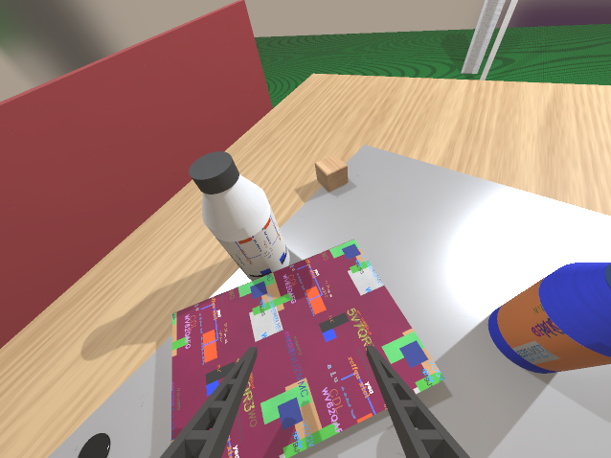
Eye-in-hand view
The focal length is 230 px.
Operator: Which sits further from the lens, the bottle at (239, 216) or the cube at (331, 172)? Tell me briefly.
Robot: The farther one is the cube.
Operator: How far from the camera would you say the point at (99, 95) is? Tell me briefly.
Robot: Maybe 37.2 cm.
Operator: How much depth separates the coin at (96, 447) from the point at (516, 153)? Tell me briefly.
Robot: Close to 12.3 cm.
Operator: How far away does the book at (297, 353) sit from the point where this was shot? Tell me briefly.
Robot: That's 17.7 cm.
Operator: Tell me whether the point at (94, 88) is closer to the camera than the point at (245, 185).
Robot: no
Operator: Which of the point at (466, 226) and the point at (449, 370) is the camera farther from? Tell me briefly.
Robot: The point at (466, 226) sits farther back.
